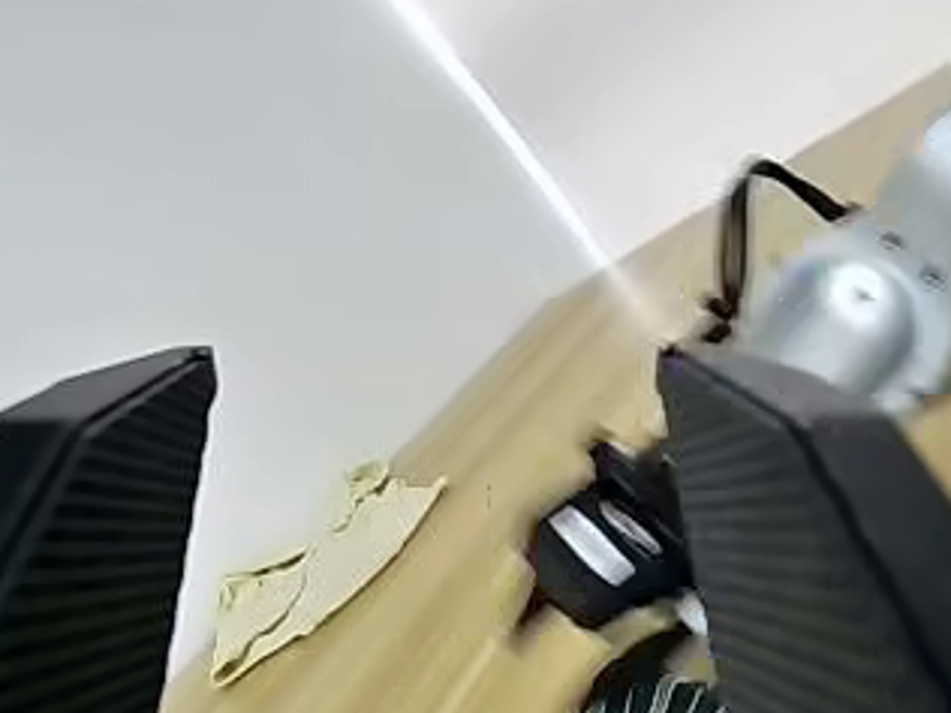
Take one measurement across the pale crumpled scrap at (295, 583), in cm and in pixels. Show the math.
Actual span ≈ 20.7 cm
Edges: (210, 654), (414, 485)
Span in pixels = √((414 − 210)² + (654 − 485)²) = 265 px
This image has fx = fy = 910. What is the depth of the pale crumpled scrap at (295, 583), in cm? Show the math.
Distance from the camera = focal length × actual span / span in pixels = 910 × 20.7 / 265 = 71.1 cm
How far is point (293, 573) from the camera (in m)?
0.755
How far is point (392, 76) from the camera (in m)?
0.991
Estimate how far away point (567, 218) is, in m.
1.045
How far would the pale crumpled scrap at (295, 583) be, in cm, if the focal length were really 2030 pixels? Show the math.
Distance from the camera = focal length × actual span / span in pixels = 2030 × 20.7 / 265 = 158.6 cm
